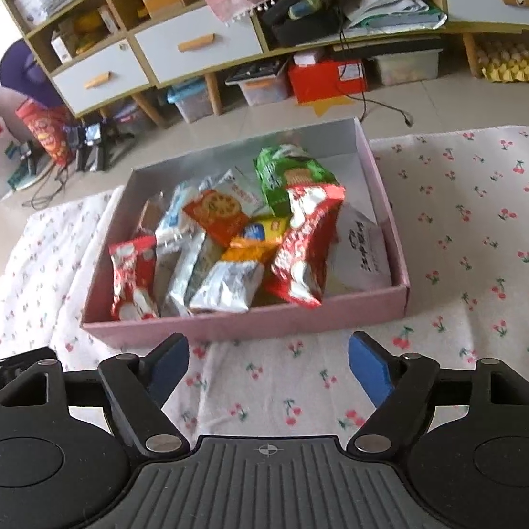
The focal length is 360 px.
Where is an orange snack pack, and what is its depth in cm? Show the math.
Position in the image: (224, 209)
Endpoints: (209, 189), (246, 224)
Size in pixels = √((246 - 209)² + (224 - 189)²) = 51 px
True size ≈ 4.5 cm
Distance from the camera = focal length × true size / size in pixels = 360 × 4.5 / 51 = 31.8 cm
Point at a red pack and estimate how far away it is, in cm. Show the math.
Position in the image: (298, 269)
Endpoints: (291, 301), (318, 185)
Size in pixels = √((318 - 291)² + (301 - 185)²) = 119 px
True size ≈ 7.7 cm
Distance from the camera = focal length × true size / size in pixels = 360 × 7.7 / 119 = 23.3 cm
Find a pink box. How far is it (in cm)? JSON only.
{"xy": [338, 144], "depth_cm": 34.5}
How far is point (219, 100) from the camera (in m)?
1.118
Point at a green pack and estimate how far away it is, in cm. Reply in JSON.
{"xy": [282, 166], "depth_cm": 27.6}
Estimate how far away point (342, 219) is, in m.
0.246
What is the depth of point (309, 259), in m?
0.216
